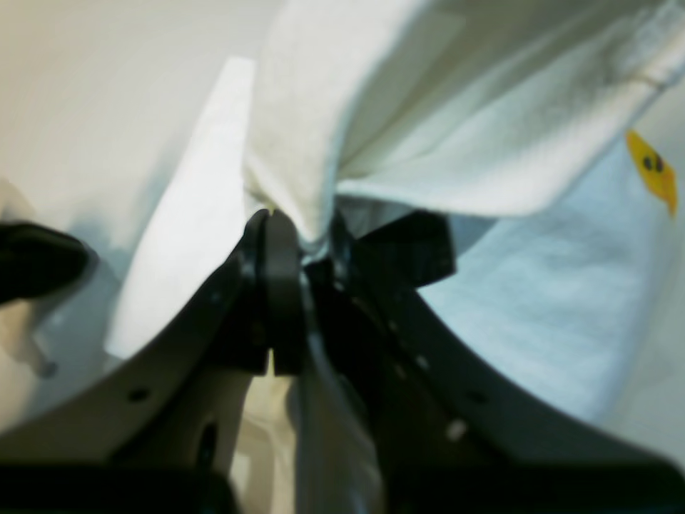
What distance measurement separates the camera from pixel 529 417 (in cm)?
5.5

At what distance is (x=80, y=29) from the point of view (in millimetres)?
309

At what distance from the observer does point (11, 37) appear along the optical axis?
0.314 meters

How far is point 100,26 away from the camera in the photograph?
1.007ft

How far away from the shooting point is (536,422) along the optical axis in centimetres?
5.4
